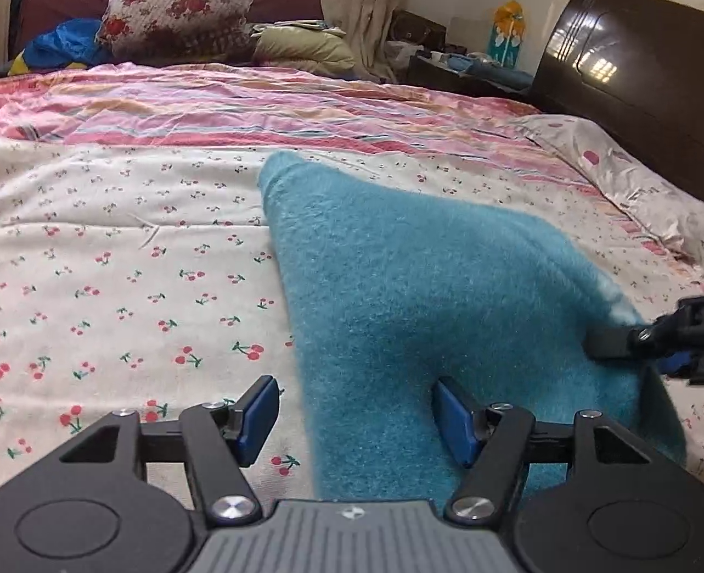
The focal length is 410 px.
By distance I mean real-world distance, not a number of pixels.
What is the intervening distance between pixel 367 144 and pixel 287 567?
1.917 ft

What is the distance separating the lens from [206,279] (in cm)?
27.4

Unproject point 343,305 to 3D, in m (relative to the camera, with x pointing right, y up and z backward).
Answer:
(-0.004, -0.008, -0.179)

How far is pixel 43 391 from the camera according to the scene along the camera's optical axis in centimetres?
16.7

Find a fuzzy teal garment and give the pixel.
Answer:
(420, 288)

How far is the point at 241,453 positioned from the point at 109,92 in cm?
79.2

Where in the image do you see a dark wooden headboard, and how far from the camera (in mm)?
(678, 112), 793 mm

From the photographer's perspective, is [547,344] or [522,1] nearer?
[547,344]

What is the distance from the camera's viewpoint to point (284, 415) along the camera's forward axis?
0.633ft

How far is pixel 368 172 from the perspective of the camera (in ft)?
1.579

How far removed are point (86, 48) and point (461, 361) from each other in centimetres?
176.8

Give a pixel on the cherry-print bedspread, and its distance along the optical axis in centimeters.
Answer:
[75,261], 25.9 centimeters

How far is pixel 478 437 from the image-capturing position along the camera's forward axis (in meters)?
0.096

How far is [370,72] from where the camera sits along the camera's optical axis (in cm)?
179.0

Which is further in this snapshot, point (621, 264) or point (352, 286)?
point (621, 264)

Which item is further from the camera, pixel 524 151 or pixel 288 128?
pixel 524 151

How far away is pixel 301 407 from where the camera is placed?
0.199m

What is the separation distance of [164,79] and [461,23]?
177.6 cm

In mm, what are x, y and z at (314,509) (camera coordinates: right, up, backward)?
(-6, -36, -60)

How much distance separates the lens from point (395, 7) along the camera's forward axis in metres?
1.758

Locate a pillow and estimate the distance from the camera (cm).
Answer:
(640,195), 66.9 cm
